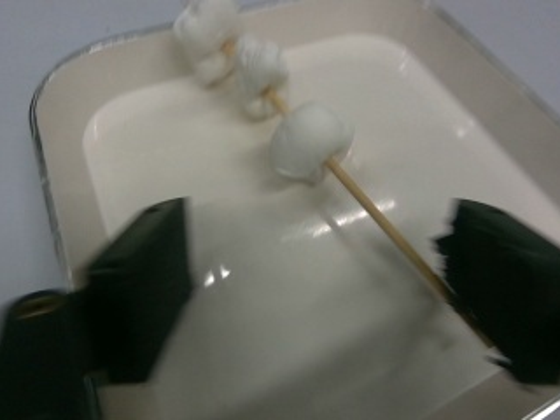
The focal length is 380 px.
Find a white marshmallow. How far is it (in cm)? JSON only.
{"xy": [312, 135], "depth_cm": 10.4}
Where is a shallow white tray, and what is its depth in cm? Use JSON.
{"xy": [317, 336], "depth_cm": 10.1}
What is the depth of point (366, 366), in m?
0.098
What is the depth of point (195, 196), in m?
0.121
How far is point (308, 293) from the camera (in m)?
0.107
